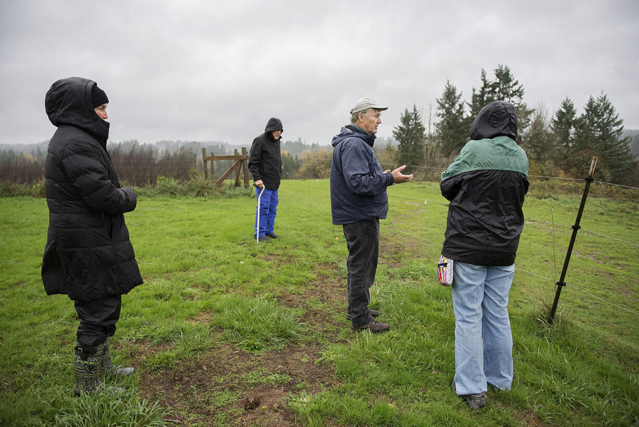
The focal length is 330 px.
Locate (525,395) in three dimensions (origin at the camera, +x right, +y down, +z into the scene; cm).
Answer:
(160, 141, 260)

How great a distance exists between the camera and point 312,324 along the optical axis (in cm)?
373

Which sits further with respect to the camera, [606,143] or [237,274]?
[606,143]

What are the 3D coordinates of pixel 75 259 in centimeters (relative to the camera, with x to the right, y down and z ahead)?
(-165, 31, 226)

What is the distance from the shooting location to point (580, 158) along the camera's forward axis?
1050 inches

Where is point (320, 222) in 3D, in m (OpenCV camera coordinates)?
(0.02, 0.24, 8.82)

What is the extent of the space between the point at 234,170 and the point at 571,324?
42.8ft

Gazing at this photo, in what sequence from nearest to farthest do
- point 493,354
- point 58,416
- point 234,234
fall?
point 58,416 < point 493,354 < point 234,234

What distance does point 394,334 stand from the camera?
3443 mm

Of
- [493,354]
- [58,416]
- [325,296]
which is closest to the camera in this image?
[58,416]

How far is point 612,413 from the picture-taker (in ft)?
8.07

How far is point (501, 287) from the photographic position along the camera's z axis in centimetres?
251

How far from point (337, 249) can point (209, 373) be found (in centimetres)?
400

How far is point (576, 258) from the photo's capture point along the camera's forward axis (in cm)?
727

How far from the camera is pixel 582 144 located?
28781mm

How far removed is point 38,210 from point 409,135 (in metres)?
35.8

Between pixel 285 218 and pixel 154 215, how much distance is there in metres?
3.75

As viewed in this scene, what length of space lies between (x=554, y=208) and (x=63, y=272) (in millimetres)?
16479

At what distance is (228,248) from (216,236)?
84 centimetres

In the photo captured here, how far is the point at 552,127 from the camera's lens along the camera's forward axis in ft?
105

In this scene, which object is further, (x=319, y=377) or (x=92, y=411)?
(x=319, y=377)

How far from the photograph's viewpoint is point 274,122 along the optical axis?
6566 millimetres
